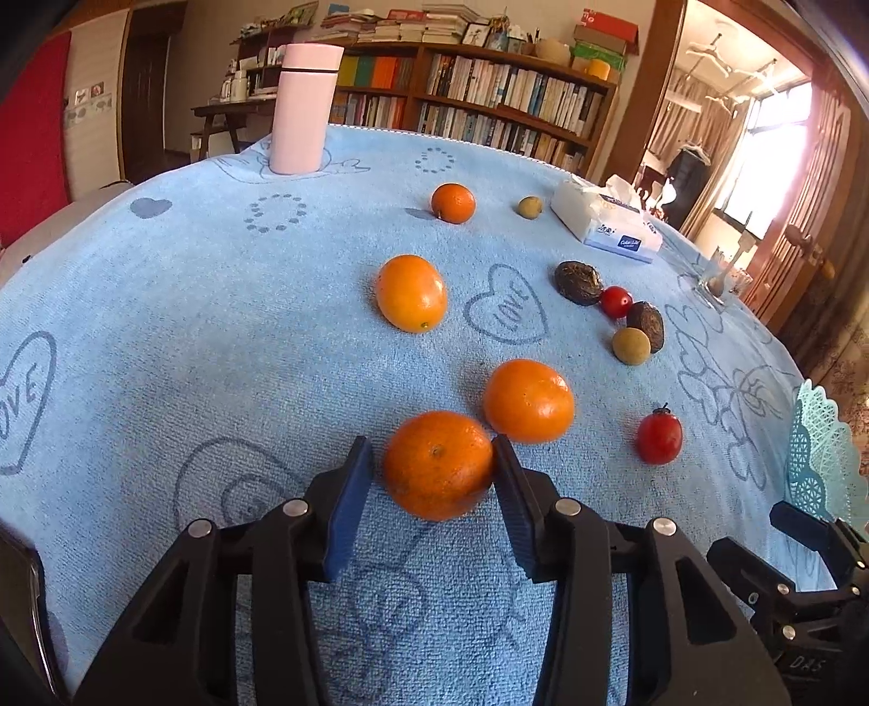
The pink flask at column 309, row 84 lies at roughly 23.7 cm from the camera.
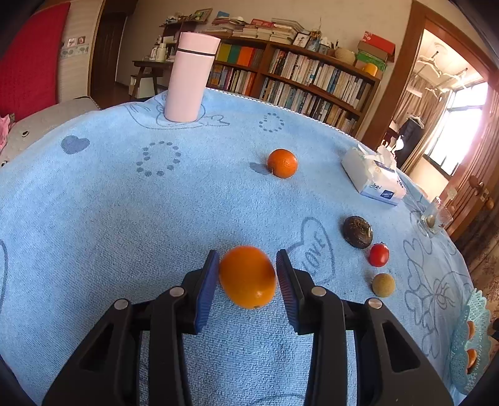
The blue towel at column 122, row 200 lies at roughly 13.8 cm from the camera.
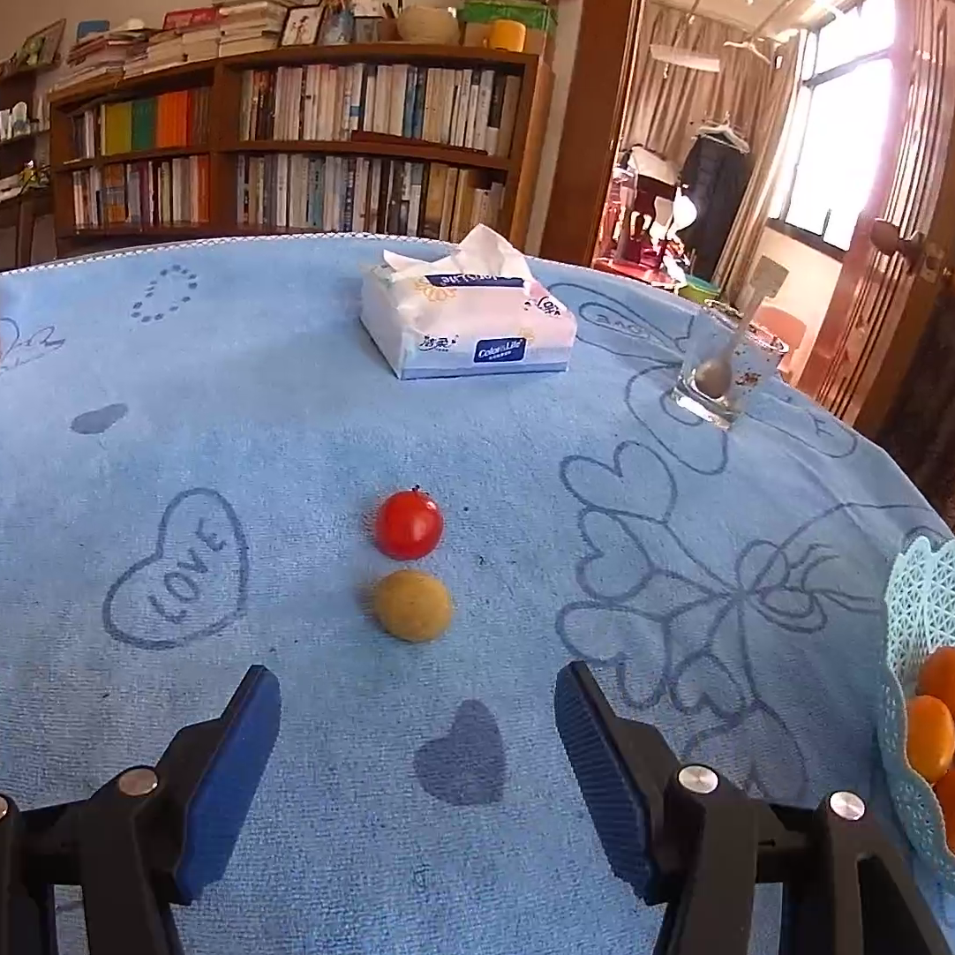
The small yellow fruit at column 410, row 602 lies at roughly 18.4 cm from the camera.
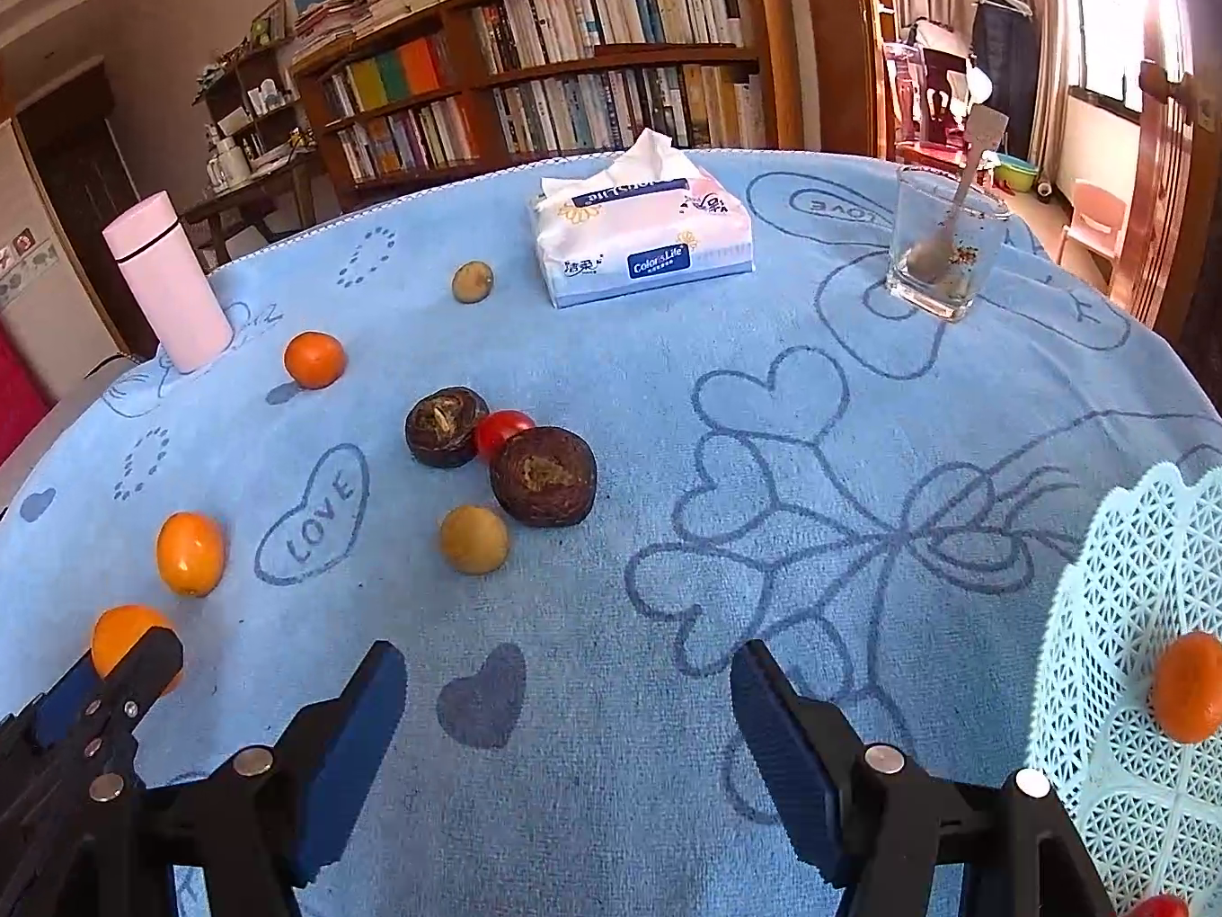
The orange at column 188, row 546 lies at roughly 21.4 cm from the camera.
